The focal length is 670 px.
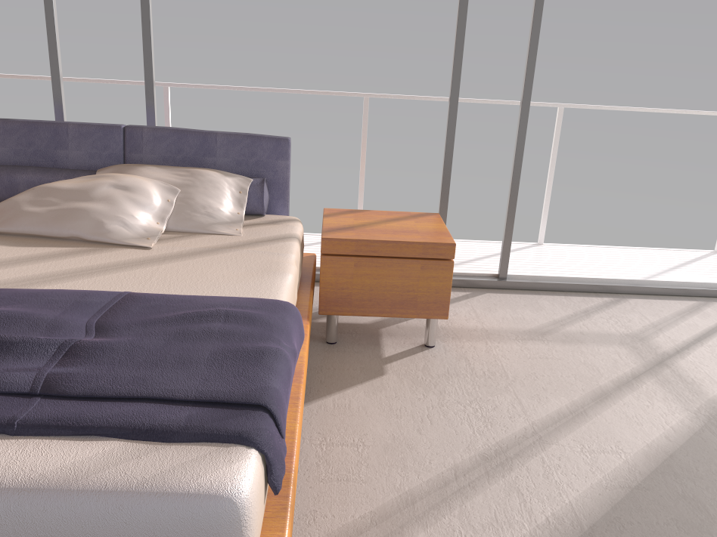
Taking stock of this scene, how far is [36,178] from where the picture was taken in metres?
3.24

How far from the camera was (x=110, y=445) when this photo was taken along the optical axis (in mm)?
1490

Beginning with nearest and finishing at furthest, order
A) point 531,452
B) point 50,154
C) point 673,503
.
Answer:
point 673,503 < point 531,452 < point 50,154

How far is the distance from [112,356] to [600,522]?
1.61 meters

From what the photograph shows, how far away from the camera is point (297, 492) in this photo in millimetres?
2240

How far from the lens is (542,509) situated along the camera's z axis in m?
2.22

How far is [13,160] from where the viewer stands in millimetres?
3392

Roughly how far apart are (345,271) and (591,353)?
132cm

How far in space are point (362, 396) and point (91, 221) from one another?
1364 millimetres

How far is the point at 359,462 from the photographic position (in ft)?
7.93

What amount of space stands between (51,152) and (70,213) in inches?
28.7

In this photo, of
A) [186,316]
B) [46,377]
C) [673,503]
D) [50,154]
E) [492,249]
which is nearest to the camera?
[46,377]

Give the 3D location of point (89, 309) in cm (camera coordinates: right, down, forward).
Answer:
(-85, 13, 212)

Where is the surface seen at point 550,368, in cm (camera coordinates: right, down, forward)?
(92, 48, 320)

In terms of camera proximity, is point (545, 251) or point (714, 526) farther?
point (545, 251)

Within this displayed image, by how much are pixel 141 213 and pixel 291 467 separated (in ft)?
5.06

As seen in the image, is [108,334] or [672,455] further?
[672,455]

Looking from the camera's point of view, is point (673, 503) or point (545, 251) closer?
point (673, 503)

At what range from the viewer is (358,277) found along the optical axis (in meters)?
3.16

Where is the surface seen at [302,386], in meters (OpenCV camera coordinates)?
(-0.19, 0.41, 2.31)

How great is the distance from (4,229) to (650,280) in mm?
3669

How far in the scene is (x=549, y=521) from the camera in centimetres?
217

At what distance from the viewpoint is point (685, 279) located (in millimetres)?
4345
